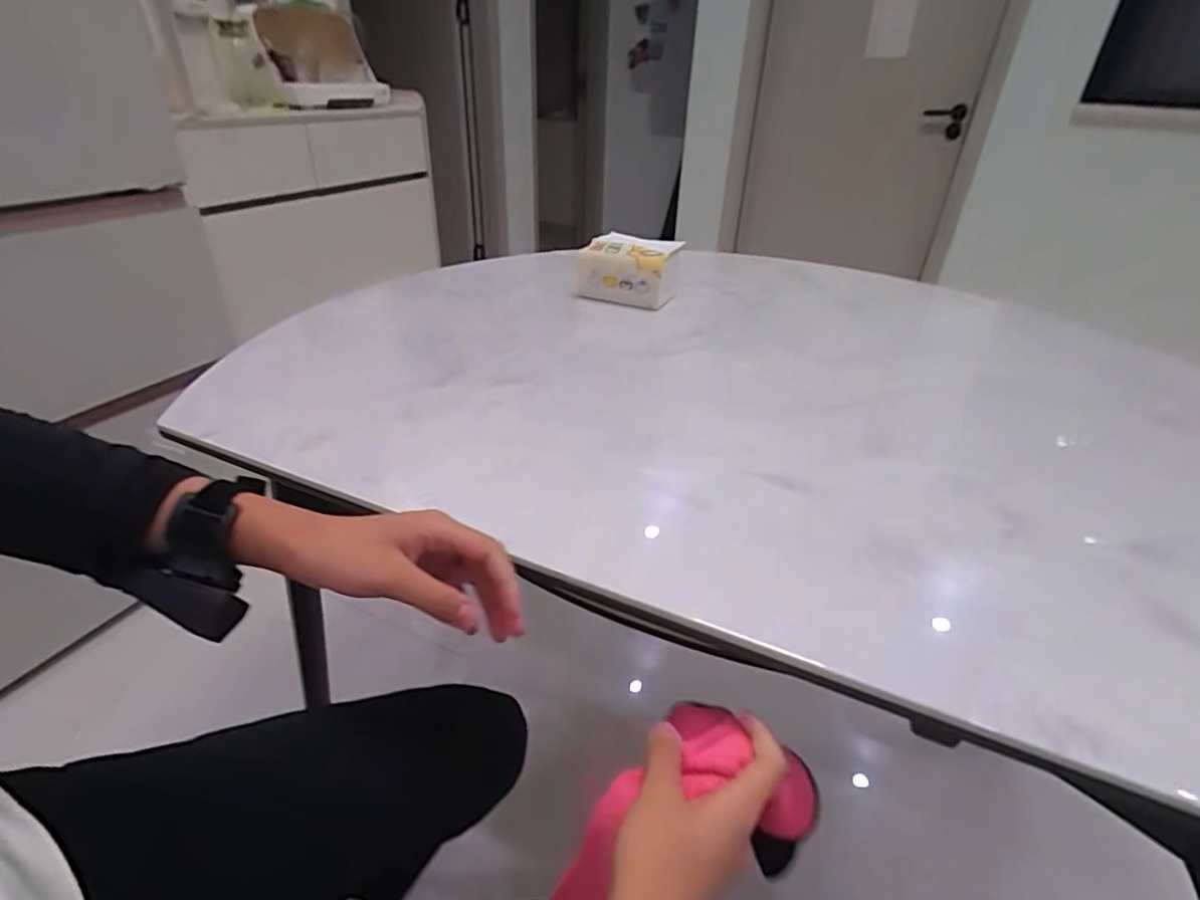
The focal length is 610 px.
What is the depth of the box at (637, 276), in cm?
98.4
